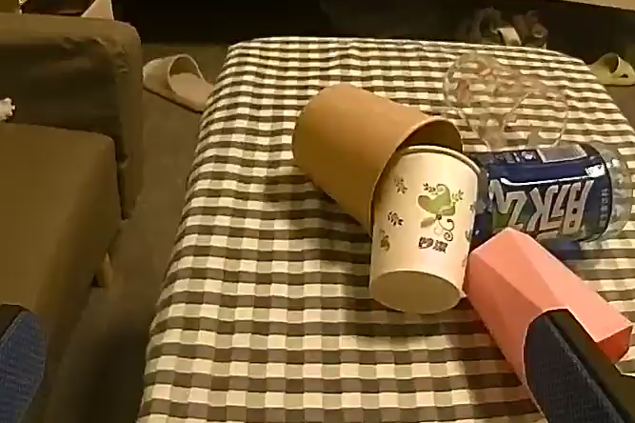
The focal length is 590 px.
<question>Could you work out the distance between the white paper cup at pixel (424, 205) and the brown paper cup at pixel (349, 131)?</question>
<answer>The distance is about 7.0 cm.</answer>
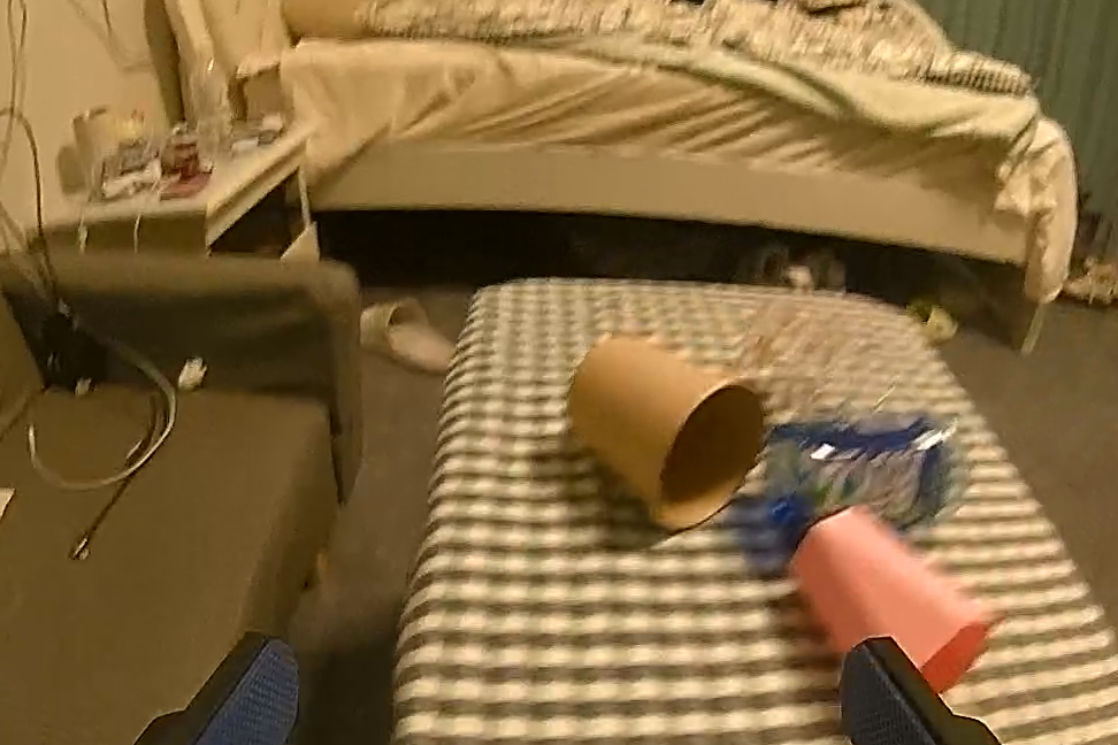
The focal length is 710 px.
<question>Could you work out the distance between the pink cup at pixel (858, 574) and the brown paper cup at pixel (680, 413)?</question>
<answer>The distance is about 11.5 cm.</answer>
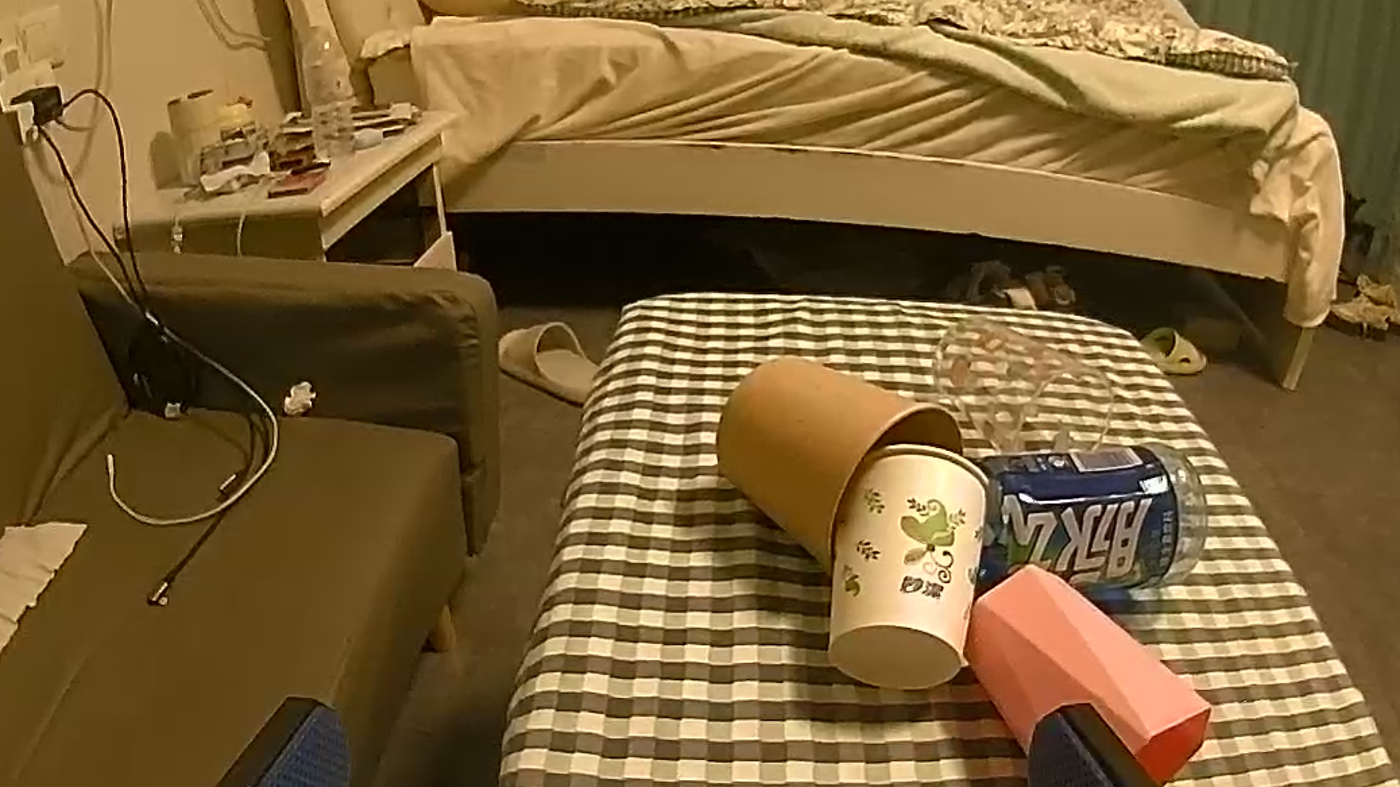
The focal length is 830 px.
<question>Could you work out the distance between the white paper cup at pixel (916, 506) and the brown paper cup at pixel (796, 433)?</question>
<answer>The distance is about 6.3 cm.</answer>
